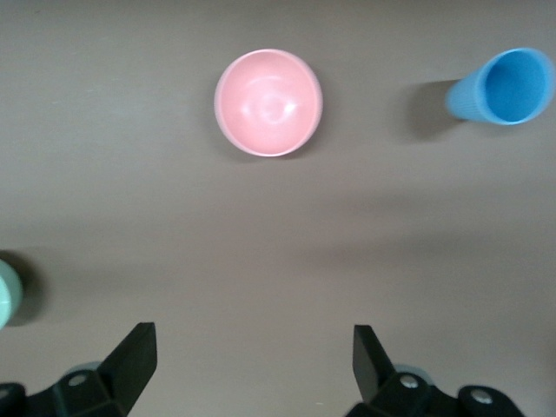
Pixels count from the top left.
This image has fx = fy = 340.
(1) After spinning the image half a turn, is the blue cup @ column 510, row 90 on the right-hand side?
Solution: no
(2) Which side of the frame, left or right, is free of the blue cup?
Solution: left
